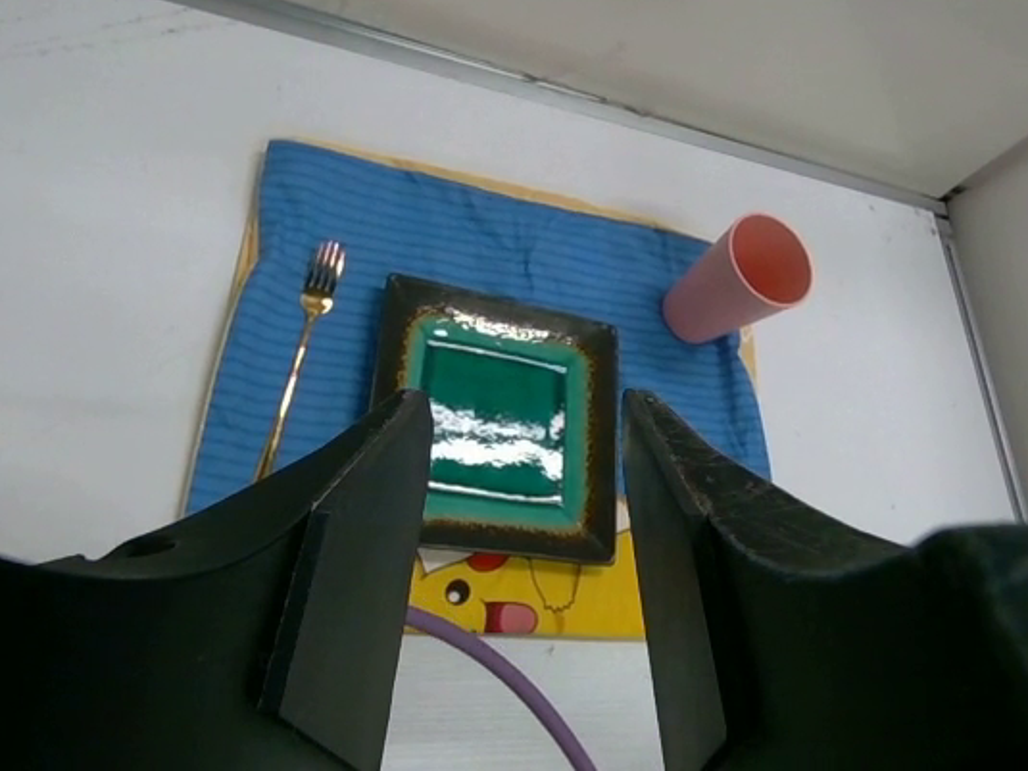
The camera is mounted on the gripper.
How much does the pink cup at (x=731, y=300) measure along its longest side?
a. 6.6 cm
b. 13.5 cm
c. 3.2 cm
b
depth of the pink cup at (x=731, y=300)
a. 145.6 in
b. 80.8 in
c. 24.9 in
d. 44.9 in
c
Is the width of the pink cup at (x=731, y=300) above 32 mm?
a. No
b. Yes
b
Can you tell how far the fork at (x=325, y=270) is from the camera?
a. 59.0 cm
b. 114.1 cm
a
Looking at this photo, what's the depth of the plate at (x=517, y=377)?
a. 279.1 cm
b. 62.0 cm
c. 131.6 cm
b
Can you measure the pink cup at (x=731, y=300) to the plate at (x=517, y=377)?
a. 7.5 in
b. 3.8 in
a
